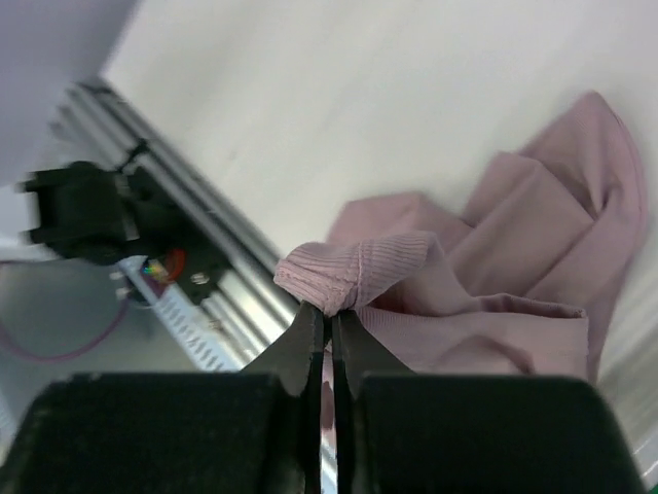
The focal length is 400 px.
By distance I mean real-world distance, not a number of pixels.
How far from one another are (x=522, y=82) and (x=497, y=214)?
0.115 metres

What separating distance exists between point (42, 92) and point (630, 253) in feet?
2.400

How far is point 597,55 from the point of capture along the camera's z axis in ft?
0.989

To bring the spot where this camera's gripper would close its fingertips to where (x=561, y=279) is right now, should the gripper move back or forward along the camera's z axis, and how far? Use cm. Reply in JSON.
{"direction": "forward", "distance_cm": 13.5}

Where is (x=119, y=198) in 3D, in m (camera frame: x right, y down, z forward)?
(-0.202, -0.051, 0.379)

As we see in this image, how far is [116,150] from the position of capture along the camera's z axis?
21.19 inches

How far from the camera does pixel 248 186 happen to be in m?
0.439

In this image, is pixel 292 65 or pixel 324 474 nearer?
pixel 324 474

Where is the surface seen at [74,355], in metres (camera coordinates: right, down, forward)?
(-0.358, 0.144, 0.551)

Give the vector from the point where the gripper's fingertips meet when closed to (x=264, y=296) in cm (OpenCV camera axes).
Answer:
(-6.9, 2.8, 27.0)

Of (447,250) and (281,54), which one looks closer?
(447,250)

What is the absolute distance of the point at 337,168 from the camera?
15.45 inches

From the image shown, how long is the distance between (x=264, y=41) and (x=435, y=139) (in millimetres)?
231

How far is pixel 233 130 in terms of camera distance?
1.488 ft

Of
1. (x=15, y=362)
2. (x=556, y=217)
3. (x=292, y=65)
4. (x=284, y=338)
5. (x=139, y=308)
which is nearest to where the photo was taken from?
(x=284, y=338)

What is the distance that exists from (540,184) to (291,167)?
23.3cm

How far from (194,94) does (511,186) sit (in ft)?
1.245

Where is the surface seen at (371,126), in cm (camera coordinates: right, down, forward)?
(3.6, -11.8, 37.9)

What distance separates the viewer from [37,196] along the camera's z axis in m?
0.346

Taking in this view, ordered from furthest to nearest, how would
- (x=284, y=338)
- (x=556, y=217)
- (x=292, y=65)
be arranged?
(x=292, y=65)
(x=556, y=217)
(x=284, y=338)

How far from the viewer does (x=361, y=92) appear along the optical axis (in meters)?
0.386

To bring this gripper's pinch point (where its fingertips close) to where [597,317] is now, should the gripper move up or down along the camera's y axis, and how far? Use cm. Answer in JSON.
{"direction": "down", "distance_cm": 2.7}

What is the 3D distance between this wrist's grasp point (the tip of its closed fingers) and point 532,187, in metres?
0.217

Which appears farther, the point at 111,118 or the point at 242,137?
the point at 111,118

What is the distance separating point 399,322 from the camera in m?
0.175

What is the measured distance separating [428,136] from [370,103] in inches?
2.65

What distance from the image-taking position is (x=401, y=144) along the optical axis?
1.199 ft
